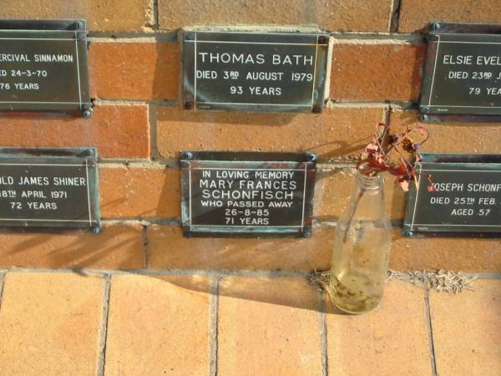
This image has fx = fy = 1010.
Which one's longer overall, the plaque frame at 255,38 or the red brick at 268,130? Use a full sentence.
In the comparison of the plaque frame at 255,38 and the red brick at 268,130, the larger is the red brick.
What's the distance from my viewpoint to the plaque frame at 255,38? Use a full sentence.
Seen from the camera, the plaque frame at 255,38 lies at a depth of 37.4 inches.
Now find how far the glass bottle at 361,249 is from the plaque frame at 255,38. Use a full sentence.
Measured point to point, the plaque frame at 255,38 and the glass bottle at 361,249 are 9.4 inches apart.
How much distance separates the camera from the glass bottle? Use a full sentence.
The glass bottle has a depth from the camera of 39.9 inches.
